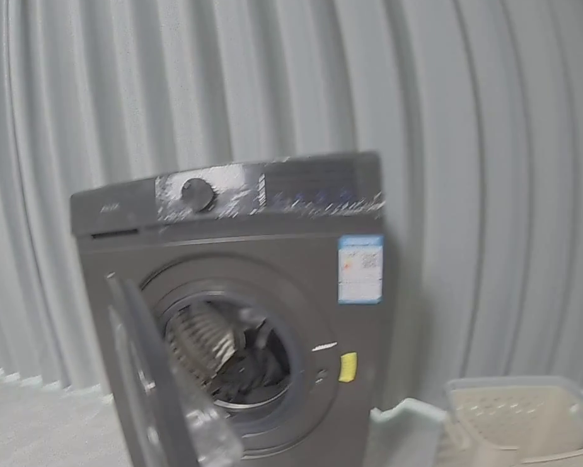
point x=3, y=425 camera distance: 854 mm
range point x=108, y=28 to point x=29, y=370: 1644 mm
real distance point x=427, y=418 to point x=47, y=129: 1831 mm
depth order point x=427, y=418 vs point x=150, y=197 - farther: point x=427, y=418
